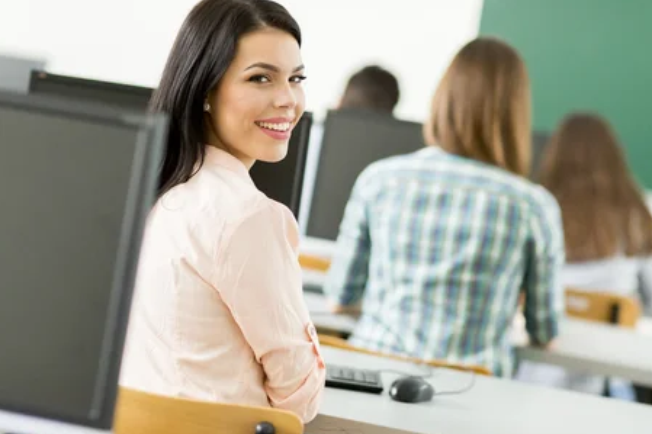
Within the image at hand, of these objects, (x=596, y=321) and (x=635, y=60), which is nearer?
(x=596, y=321)

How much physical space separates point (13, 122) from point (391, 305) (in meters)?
1.91

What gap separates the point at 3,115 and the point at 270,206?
0.60 meters

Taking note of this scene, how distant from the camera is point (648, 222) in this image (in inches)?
180

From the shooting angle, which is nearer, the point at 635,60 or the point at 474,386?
the point at 474,386

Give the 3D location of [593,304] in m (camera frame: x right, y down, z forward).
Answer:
(0.79, 0.26, 4.05)

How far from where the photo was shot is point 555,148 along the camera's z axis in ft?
15.3

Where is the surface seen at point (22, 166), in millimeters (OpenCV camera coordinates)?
(-337, -56, 1533)

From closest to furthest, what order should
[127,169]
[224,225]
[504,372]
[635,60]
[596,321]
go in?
[127,169], [224,225], [504,372], [596,321], [635,60]

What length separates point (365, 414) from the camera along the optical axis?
234cm

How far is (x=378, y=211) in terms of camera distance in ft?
11.1

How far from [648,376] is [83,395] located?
85.9 inches

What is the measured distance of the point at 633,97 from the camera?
667 cm

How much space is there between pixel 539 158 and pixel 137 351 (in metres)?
2.76

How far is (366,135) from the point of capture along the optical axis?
395 cm

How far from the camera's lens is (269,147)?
237cm

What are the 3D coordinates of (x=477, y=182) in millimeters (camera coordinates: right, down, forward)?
(360, -83, 3264)

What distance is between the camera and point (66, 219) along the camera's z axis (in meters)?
1.51

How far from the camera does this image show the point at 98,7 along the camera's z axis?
7.29 m

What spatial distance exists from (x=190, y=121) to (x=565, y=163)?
256cm

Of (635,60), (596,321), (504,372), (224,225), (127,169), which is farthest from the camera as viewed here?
(635,60)

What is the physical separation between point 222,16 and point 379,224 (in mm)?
1170
